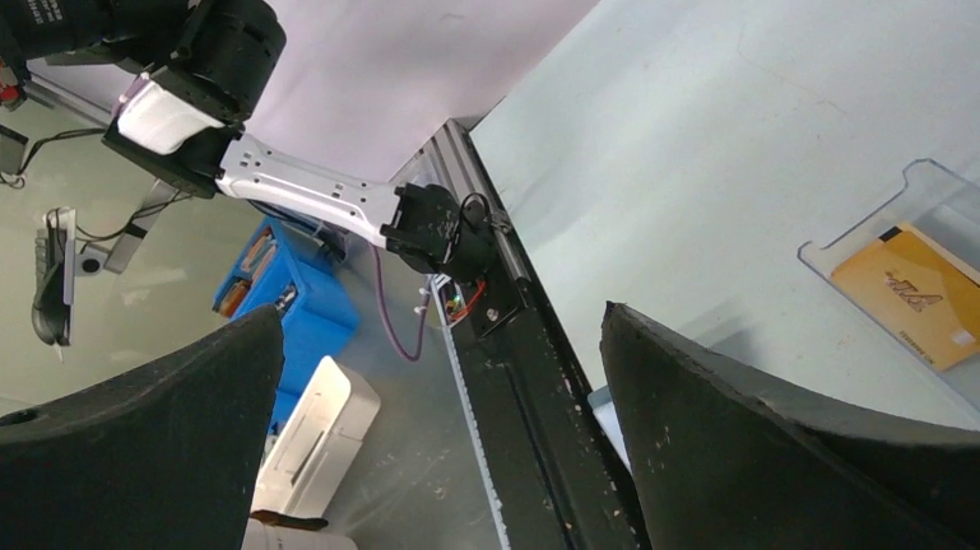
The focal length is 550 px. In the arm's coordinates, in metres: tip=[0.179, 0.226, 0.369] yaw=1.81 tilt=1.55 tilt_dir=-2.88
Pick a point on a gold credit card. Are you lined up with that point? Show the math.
Gold credit card: at (902, 282)
Spot straight below the gripper: (813, 512)
Error right in the image ≈ 0.105 m
Error up in the image ≈ 0.123 m
Image right, in the arm's axes = (cos(yaw), sin(yaw)) = (cos(1.81), sin(1.81)) = (-0.237, 0.972)
Image up, in the arm's axes = (-sin(yaw), cos(yaw)) = (-0.972, -0.237)
Move = error right × image right + error up × image up = 0.105 × (-0.237, 0.972) + 0.123 × (-0.972, -0.237) = (-0.144, 0.073) m
Goal = tip + move = (0.179, 0.226) + (-0.144, 0.073) = (0.035, 0.299) m
Distance to move = √((-0.144)² + 0.073²) = 0.161 m
Lined up (within 0.02 m)? 0.161 ≥ 0.02, so no
